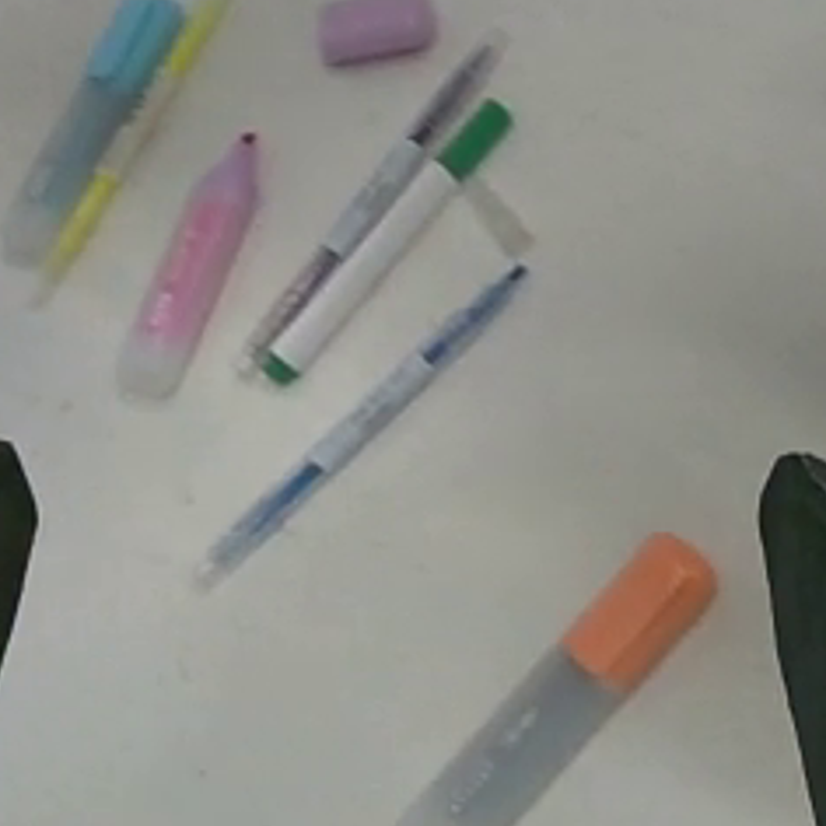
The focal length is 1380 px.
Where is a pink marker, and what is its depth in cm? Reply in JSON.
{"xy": [222, 204], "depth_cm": 49.5}
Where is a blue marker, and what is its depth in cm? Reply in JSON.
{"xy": [470, 323], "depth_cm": 45.2}
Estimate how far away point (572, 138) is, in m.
0.472
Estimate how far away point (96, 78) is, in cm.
53.8
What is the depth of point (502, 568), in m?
0.416
